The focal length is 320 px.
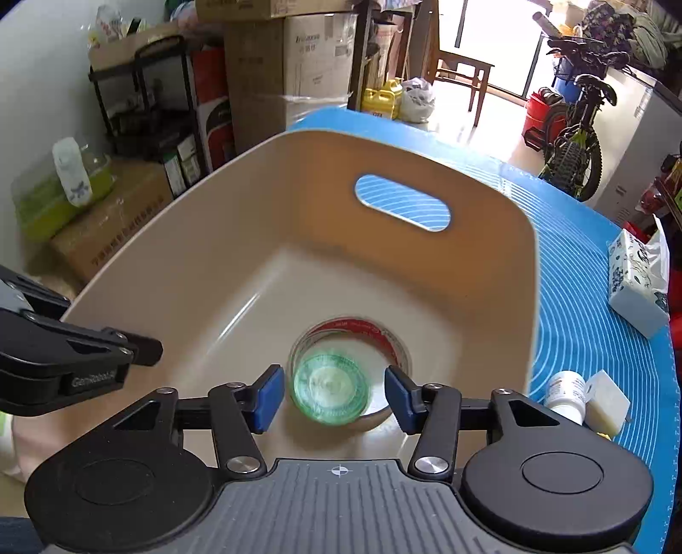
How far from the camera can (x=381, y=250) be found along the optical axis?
11.10 inches

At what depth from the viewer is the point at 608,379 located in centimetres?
21.1

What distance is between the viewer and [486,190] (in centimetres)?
20.0

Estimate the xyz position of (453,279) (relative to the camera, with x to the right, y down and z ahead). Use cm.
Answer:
(9.6, -1.8, 26.0)

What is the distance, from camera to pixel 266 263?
281 mm

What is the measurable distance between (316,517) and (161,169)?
100.2 centimetres

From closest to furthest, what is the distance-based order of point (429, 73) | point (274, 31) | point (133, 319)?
point (133, 319) < point (274, 31) < point (429, 73)

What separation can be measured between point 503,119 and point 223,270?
2.431m

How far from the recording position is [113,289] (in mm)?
143

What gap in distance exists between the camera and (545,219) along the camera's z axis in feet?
1.252

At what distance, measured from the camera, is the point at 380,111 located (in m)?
1.269

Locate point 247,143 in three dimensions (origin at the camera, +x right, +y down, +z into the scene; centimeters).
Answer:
(-32.8, -55.4, 99.6)

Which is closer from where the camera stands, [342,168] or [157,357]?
[157,357]

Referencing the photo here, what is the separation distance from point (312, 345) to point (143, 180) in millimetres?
834

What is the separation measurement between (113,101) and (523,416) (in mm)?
1312

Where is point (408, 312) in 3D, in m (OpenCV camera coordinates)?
(0.058, 0.010, 0.271)

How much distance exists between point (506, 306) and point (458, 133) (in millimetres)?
1753

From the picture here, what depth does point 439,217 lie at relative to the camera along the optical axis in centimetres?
35.2

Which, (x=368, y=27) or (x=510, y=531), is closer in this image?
(x=510, y=531)

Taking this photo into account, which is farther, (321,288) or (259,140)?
(259,140)

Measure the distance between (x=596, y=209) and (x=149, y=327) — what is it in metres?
1.646

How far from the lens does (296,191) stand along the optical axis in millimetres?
262

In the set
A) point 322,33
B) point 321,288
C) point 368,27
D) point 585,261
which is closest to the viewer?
point 321,288
